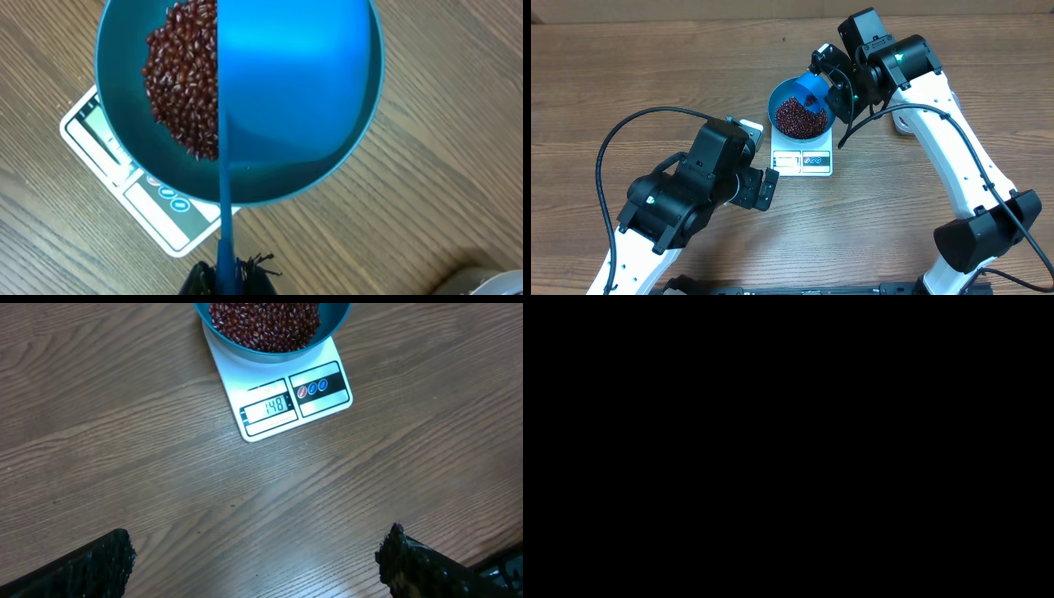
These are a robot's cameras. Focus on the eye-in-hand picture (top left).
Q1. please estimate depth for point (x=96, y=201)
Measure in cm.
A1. approximately 31.1 cm

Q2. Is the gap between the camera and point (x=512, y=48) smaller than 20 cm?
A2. no

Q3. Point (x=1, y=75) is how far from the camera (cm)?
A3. approximately 30.4 cm

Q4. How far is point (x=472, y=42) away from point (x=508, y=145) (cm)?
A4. approximately 9.3 cm

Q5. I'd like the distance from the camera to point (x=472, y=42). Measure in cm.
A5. approximately 31.8 cm

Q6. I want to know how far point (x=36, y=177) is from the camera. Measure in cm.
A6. approximately 30.8 cm

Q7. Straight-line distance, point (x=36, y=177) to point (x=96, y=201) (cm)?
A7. approximately 5.8 cm

